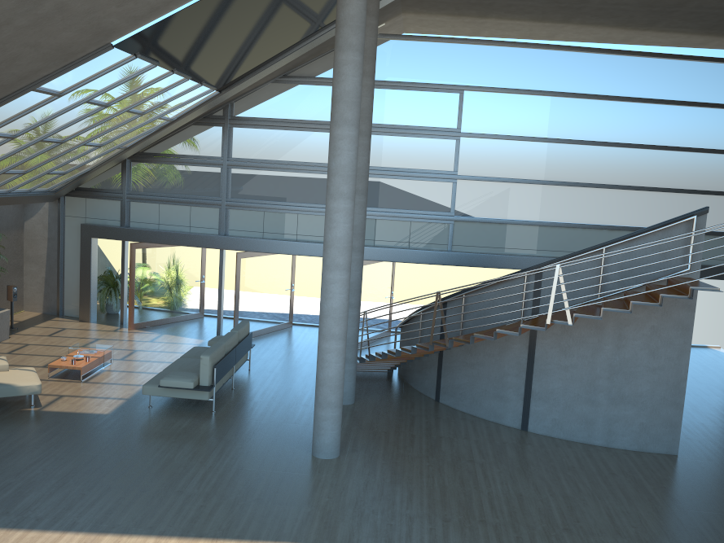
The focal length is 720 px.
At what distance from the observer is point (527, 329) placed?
10160 mm

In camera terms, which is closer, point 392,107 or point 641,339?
point 641,339

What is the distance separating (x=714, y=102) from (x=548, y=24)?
4081 millimetres

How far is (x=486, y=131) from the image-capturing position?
15274 millimetres

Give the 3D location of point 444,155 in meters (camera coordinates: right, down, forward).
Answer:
(1.75, -2.47, 15.33)

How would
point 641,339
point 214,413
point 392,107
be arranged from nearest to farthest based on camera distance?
point 641,339 → point 214,413 → point 392,107

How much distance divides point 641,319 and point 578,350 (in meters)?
0.99

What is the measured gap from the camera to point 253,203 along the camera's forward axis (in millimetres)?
15753

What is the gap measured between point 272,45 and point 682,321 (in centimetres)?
799

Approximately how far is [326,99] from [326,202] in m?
6.59

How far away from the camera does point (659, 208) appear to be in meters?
15.8

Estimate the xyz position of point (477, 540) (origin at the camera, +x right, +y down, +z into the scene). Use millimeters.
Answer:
(1232, 2871, 7737)

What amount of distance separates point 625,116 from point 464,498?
33.0 ft

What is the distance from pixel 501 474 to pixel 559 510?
110 centimetres

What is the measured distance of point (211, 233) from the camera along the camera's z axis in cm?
1601

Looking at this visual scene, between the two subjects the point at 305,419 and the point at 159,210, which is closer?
the point at 305,419

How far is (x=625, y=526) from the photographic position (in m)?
8.30

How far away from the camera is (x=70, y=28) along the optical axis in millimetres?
8177

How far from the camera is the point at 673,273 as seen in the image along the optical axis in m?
10.2

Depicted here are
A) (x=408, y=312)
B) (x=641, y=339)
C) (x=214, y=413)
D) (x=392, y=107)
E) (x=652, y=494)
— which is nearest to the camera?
(x=652, y=494)

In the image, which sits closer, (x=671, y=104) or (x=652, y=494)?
(x=652, y=494)

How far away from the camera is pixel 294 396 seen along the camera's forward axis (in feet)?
40.1

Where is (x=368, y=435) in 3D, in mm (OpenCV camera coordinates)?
(95, 2412, 10620)
